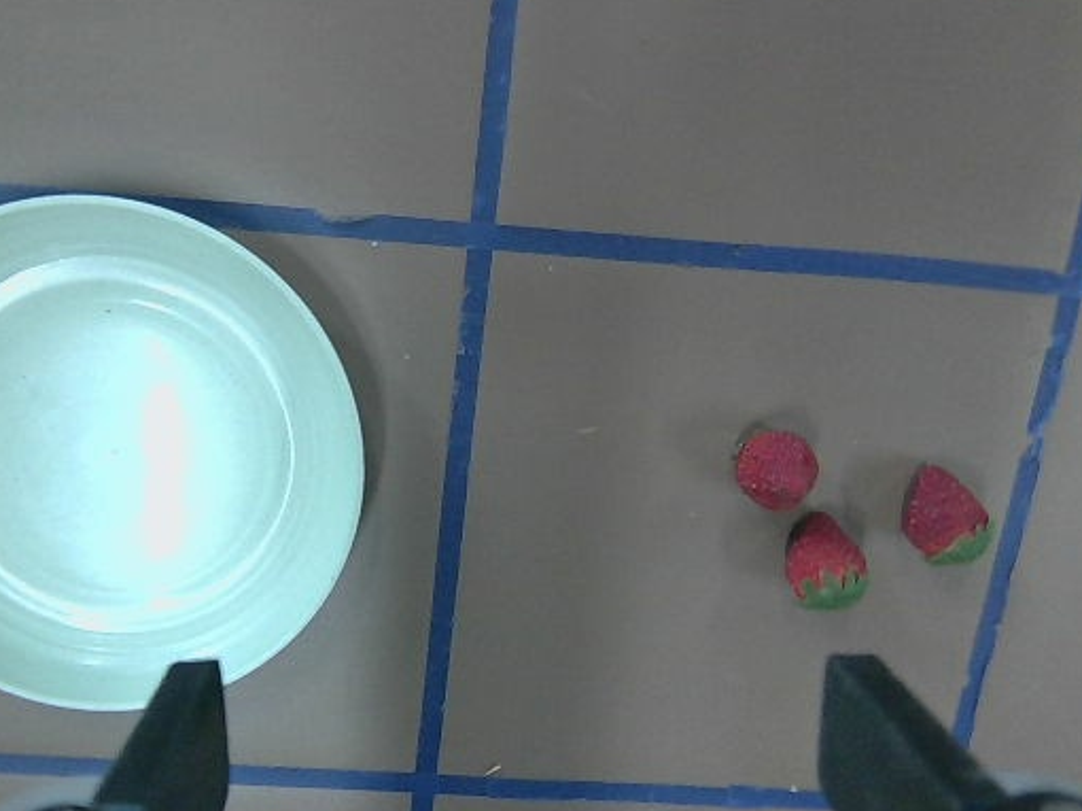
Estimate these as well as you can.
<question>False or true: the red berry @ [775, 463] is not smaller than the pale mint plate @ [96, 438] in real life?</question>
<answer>false</answer>
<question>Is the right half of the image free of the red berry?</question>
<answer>no</answer>
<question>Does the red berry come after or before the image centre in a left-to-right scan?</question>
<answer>after</answer>
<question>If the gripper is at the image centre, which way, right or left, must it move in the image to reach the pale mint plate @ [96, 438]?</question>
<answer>left</answer>
